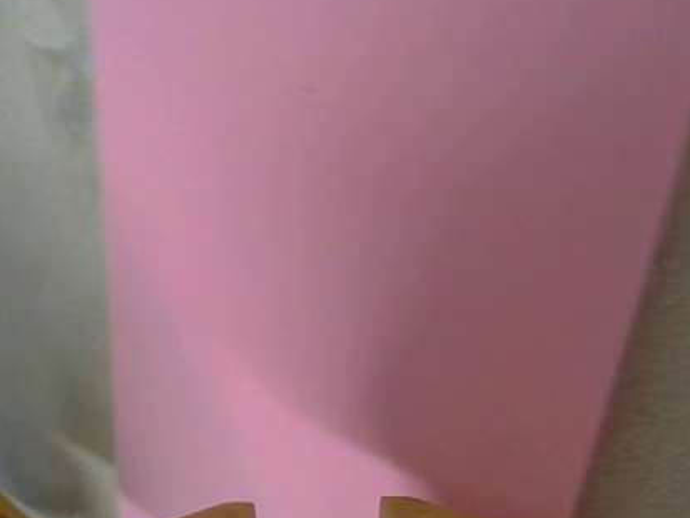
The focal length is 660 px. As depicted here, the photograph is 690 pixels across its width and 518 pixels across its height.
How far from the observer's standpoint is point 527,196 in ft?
0.275

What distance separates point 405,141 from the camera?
0.300 ft

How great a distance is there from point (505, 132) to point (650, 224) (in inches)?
0.79

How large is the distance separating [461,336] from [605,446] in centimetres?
2.4

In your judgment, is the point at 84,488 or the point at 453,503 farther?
the point at 84,488

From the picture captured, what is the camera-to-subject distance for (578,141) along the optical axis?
0.079m

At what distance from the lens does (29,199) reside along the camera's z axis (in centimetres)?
15.0

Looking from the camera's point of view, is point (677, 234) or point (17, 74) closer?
point (677, 234)

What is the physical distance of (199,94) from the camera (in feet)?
0.363

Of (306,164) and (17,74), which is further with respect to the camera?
(17,74)

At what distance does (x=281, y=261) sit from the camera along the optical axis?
0.111 m

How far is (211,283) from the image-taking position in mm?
122

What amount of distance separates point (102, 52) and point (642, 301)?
0.101 meters

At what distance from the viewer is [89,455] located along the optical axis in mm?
168

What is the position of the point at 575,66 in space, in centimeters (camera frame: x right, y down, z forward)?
(2.6, -2.2, 7.7)

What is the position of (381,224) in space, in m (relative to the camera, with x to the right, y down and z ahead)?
(0.005, -0.005, 0.097)

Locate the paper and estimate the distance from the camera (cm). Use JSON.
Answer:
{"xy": [420, 196], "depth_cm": 9.2}

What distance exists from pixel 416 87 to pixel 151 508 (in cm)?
12.4
